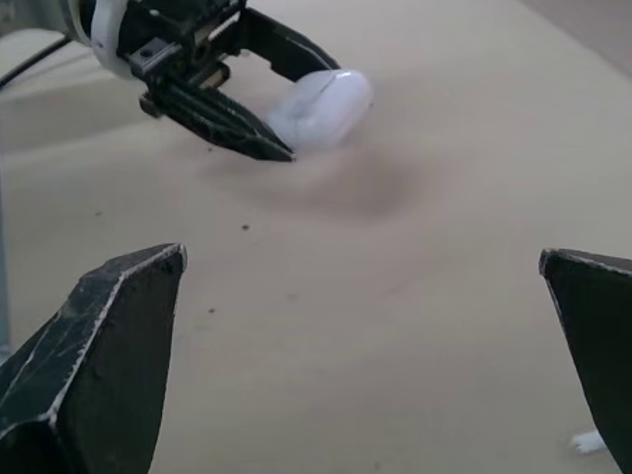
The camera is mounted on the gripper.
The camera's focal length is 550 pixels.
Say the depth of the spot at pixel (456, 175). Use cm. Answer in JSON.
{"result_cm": 30.0}

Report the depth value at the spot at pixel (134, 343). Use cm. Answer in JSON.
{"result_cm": 7.8}

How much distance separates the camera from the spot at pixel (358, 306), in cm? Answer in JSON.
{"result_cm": 25.2}

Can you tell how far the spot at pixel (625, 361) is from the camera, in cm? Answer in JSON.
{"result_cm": 7.8}

